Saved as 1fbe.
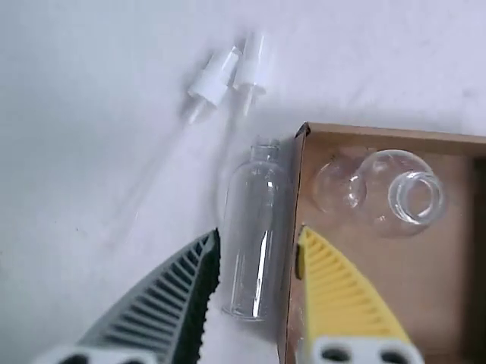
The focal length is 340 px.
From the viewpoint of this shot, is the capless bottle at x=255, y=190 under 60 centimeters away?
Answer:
yes
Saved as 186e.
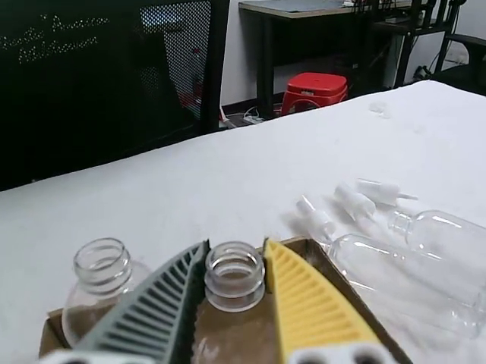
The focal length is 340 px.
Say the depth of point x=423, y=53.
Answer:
217.6 centimeters
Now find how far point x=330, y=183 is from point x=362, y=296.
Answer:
16.6 centimeters
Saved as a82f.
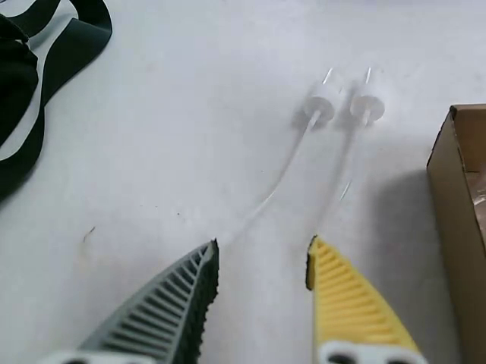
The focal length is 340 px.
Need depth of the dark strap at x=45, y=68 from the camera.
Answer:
32.4 centimeters
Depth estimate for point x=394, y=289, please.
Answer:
18.9 centimeters
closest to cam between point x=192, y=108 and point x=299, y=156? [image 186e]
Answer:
point x=299, y=156
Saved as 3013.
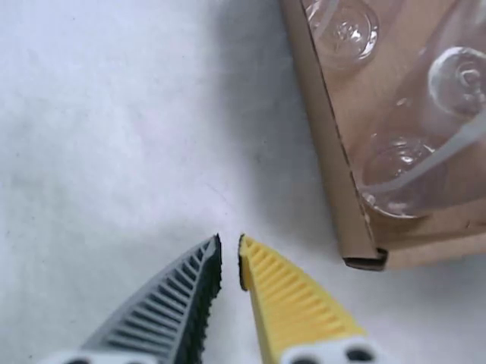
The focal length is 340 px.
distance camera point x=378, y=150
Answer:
16.4 centimeters
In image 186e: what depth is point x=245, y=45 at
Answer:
211.5 centimeters
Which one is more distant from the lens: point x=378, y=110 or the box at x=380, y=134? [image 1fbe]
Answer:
point x=378, y=110
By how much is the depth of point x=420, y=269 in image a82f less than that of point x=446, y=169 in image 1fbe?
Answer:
6.6 centimeters
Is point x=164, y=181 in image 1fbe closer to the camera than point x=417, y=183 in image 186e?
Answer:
yes
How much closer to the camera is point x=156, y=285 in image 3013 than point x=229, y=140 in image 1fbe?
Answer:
15.3 centimeters
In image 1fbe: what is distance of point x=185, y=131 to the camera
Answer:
25.3 centimeters
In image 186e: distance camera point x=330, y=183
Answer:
40.9 centimeters
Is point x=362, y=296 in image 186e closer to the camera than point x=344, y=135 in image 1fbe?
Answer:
no
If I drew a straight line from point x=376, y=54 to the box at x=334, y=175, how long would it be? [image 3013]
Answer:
7.6 centimeters
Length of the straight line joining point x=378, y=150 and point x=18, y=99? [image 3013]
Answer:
18.5 centimeters
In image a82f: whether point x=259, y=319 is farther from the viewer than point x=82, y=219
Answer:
no
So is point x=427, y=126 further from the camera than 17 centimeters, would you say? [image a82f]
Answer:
yes
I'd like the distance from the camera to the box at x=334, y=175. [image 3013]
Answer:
13.9 centimeters
